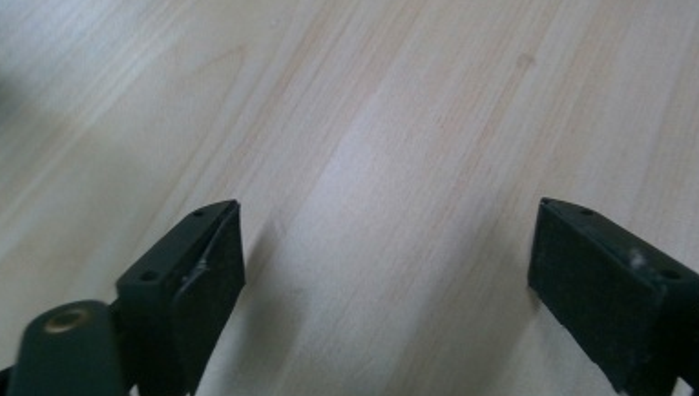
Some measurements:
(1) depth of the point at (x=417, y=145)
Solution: It's 12.0 cm away.
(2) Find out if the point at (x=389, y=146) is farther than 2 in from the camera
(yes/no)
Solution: Yes.
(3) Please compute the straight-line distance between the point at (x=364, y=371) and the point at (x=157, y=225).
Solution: 7.2 cm or so.
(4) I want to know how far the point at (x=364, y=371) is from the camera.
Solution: It's about 10.1 cm away.
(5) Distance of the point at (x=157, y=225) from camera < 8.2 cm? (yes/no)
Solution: No.
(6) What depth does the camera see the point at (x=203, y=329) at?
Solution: It's about 7.3 cm away.
